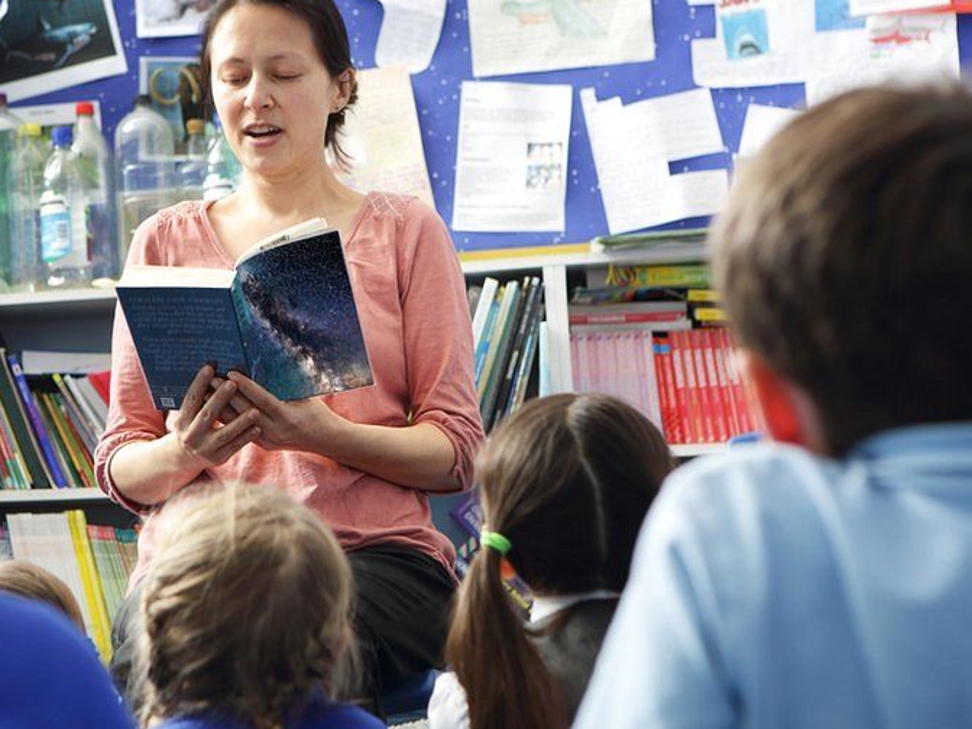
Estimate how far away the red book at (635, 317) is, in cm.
257.6
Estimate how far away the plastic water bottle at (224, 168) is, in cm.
267.2
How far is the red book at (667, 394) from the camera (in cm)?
256.2
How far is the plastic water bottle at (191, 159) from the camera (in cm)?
272.5
